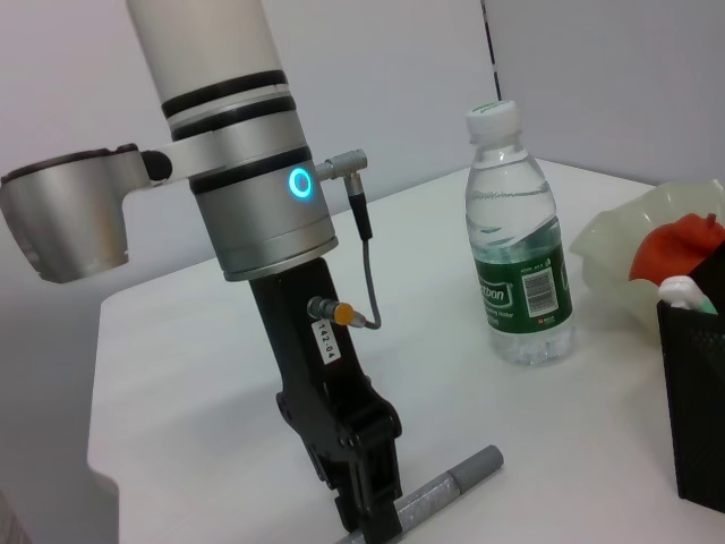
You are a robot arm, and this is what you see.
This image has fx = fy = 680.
Between the grey art knife and the orange, which is at greater depth?

orange

depth of the bottle
Measure in centimetres. Just the number.

44.8

Estimate the actual length of the bottle. Measure in centimetres. Just the number.

18.0

Before I pick it up, is the bottle wider than 4 centimeters? (Y/N)

Y

